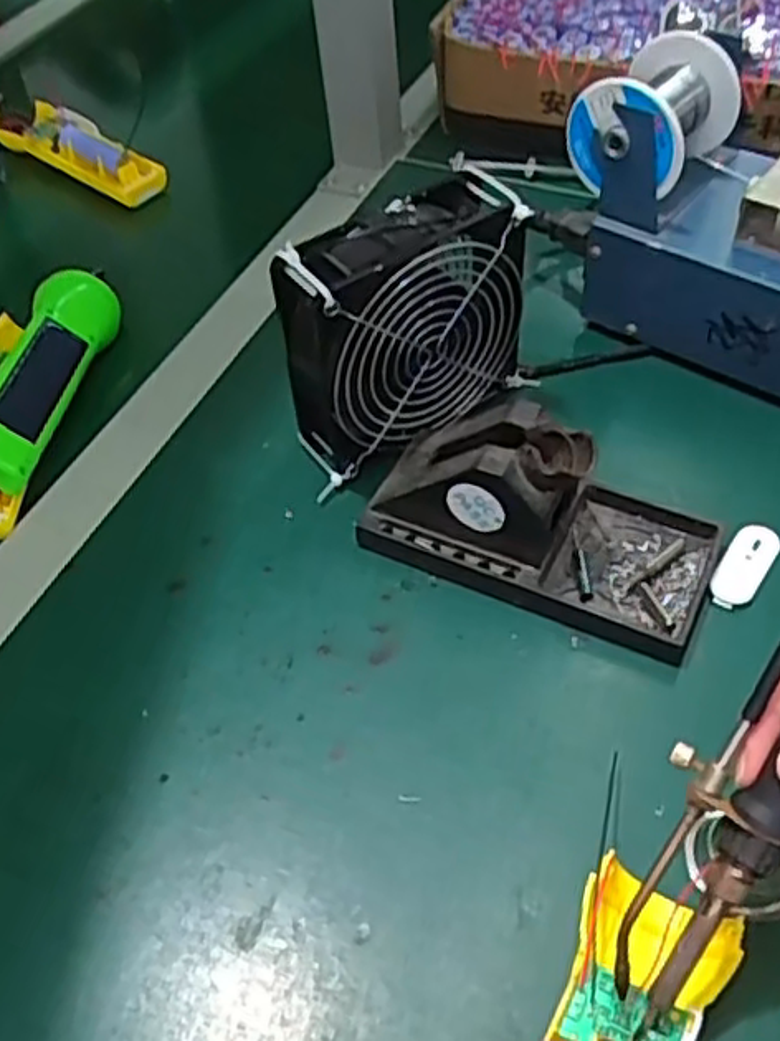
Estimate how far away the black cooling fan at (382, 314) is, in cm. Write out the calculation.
Edge pixels: (473, 172), (320, 498)
Physical span: about 18.1 cm
Span in the image = sqrt((473 - 320)^2 + (498 - 172)^2) = 360 px
Focal length: about 940 px
Depth = focal length * physical span / span in the image = 940 * 18.1 / 360 = 47.3 cm
